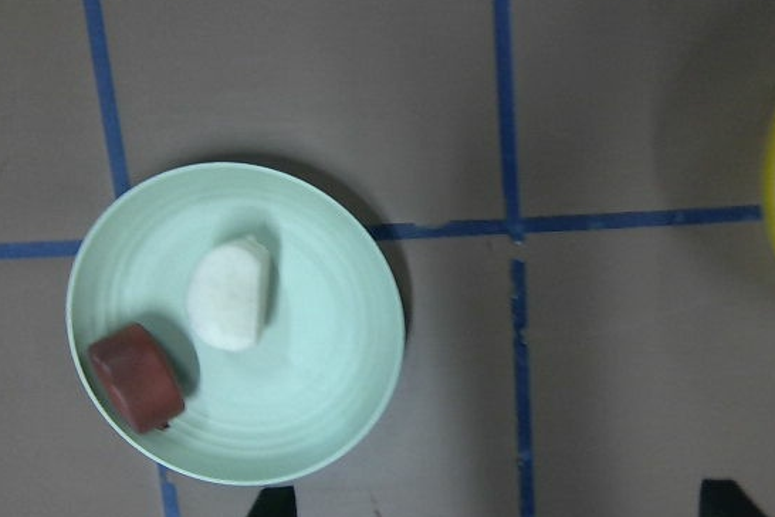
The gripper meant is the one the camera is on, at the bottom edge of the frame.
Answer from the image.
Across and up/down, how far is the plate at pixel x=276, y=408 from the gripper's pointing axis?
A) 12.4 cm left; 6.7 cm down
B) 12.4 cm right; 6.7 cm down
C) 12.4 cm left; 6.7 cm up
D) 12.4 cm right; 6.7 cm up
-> A)
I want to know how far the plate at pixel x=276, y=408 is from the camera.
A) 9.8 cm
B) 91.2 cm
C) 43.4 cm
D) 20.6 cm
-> C)
